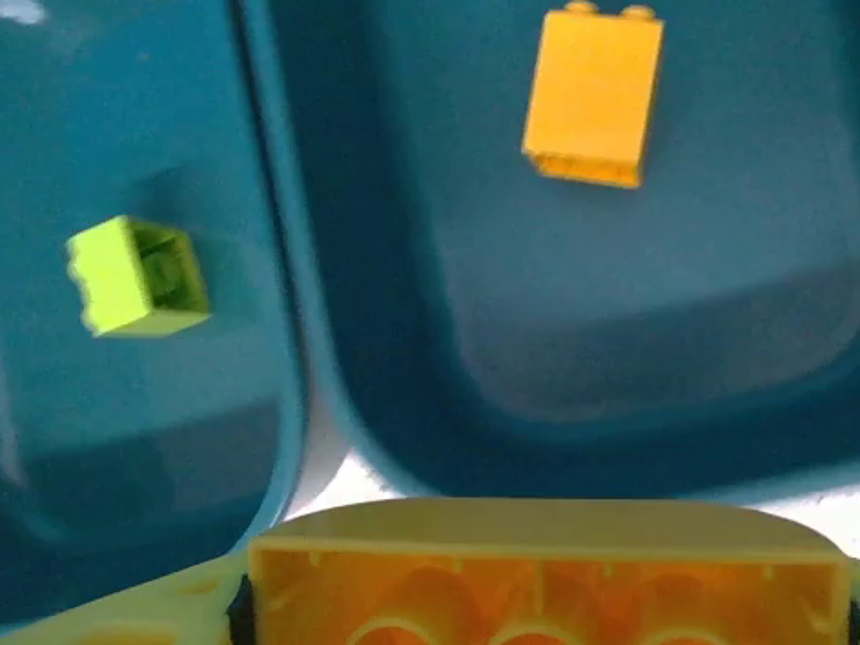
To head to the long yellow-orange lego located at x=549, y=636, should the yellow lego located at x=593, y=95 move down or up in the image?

down

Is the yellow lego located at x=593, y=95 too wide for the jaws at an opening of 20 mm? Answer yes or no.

yes

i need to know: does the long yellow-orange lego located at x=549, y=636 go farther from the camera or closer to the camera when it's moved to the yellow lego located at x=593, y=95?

farther

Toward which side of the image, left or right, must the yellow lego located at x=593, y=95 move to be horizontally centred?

left

